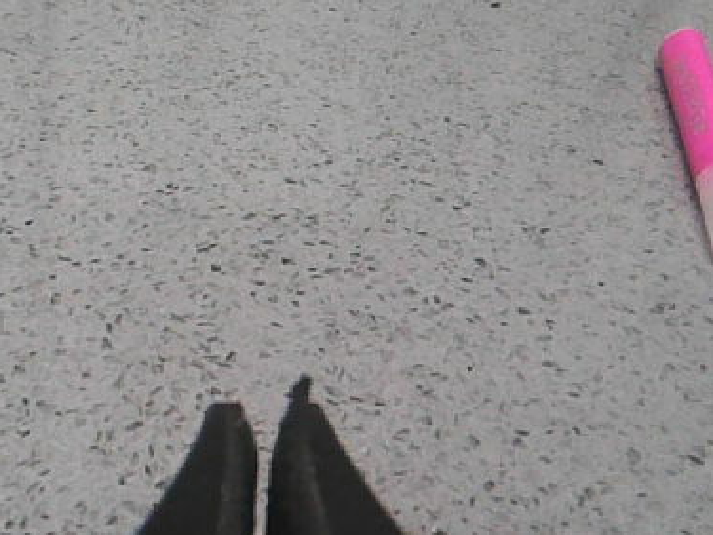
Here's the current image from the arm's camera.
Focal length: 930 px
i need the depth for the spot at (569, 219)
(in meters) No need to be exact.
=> Around 0.26 meters
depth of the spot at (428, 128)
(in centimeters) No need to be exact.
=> Around 29 centimeters
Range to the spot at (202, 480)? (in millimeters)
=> Around 92 millimeters
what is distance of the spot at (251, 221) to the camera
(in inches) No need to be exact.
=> Around 9 inches
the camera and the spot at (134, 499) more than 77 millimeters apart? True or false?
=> True
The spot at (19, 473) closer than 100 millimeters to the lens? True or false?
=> False
